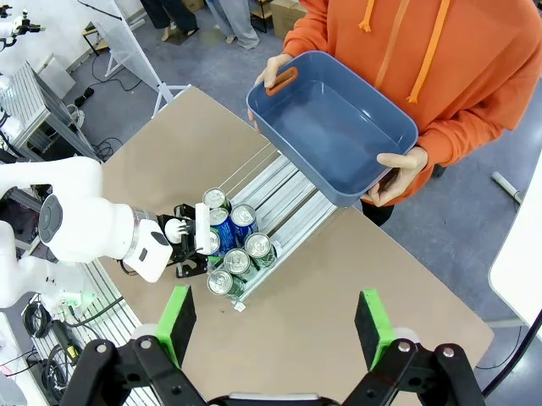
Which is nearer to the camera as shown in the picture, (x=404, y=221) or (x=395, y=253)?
(x=395, y=253)

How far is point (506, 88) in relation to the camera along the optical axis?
1.261 ft

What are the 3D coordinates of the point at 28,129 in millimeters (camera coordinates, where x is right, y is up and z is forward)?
(-1340, 449, 1264)

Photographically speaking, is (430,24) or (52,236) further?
(430,24)

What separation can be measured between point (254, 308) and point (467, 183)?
164.8 cm

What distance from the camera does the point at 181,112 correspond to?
934mm

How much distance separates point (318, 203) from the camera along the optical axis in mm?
756

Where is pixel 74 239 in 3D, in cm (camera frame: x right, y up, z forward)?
(-25.8, -3.9, 34.3)

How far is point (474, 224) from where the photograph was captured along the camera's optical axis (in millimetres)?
1554

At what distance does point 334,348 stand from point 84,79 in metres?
3.134

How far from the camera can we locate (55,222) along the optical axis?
325 mm

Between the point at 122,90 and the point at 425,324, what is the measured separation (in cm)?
265.3

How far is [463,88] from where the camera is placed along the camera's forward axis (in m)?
0.410

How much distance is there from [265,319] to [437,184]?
1.489 meters

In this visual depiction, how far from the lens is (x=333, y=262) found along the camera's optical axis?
707 mm

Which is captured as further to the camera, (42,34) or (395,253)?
(42,34)

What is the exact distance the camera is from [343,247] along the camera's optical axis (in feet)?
2.350

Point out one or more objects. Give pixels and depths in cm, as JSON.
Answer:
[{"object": "blue tub", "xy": [331, 127], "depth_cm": 60.0}]
